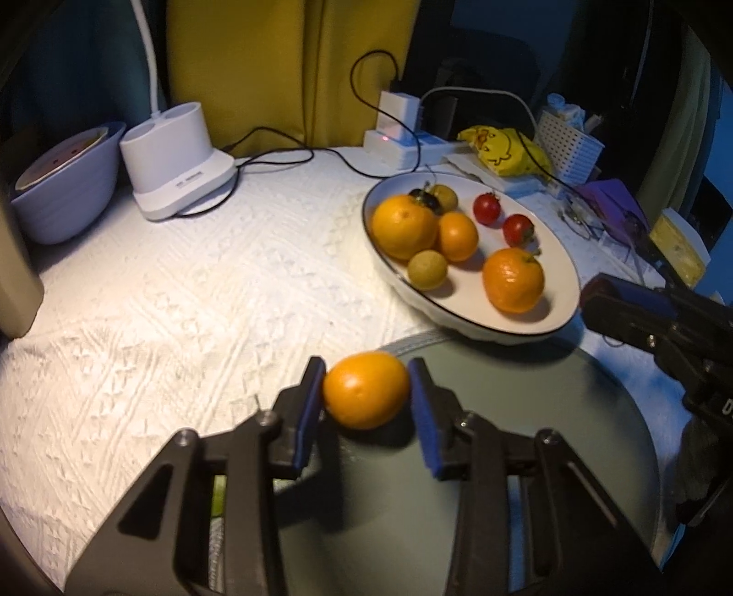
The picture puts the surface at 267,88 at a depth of 23 centimetres.
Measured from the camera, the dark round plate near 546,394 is 14 centimetres away.
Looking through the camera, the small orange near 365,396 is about 10 centimetres away.
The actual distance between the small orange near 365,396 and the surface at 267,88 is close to 31 centimetres.
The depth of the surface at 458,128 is 31 centimetres.
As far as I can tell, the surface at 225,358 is 13 centimetres from the camera.
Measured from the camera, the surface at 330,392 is 10 centimetres away.
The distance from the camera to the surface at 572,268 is 18 centimetres.
